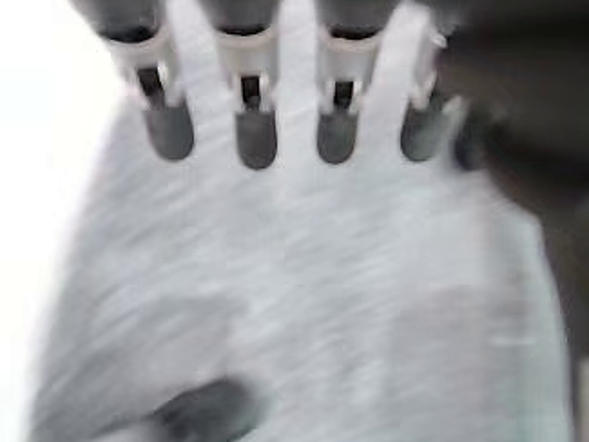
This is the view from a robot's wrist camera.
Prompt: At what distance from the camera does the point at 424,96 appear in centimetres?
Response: 17.9

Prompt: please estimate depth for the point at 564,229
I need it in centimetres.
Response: 6.9

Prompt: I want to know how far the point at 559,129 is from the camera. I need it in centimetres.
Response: 6.2

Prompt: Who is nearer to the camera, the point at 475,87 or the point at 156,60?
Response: point at 475,87

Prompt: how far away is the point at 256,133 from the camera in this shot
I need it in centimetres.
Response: 20.7

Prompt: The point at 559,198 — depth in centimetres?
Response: 6.7

